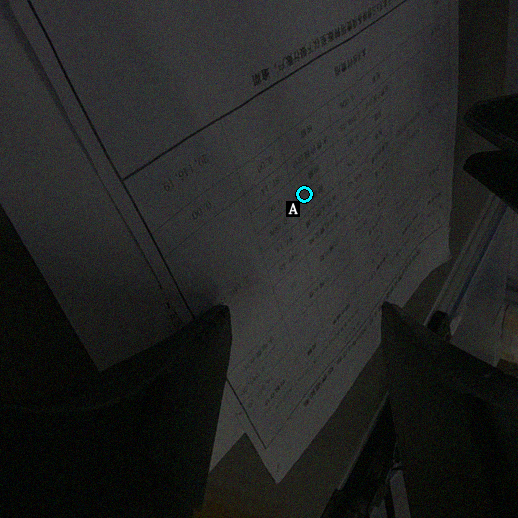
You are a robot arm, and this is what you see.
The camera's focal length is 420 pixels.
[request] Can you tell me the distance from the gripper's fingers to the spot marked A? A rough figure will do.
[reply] 5 cm
